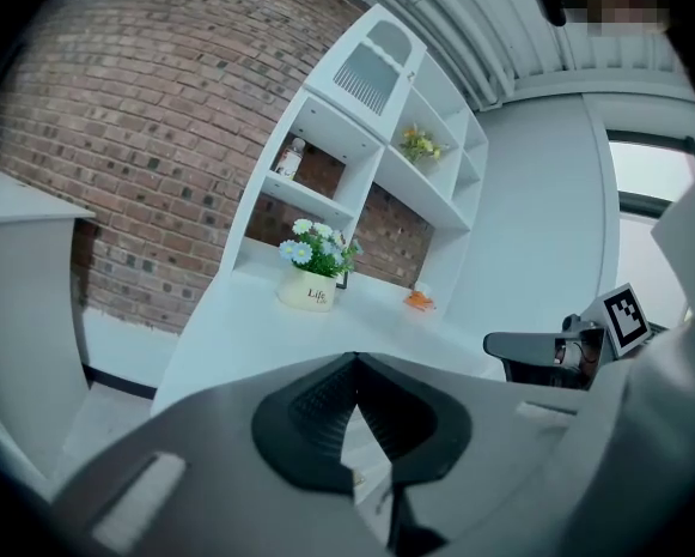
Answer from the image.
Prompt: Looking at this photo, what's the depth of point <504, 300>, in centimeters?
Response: 84.2 cm

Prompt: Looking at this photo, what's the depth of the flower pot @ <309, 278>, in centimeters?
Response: 35.3 cm

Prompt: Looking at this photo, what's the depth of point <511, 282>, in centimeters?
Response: 82.7 cm

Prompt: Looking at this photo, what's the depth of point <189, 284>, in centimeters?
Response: 57.5 cm

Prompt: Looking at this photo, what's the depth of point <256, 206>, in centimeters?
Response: 62.1 cm

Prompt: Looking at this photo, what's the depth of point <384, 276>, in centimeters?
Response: 105.3 cm

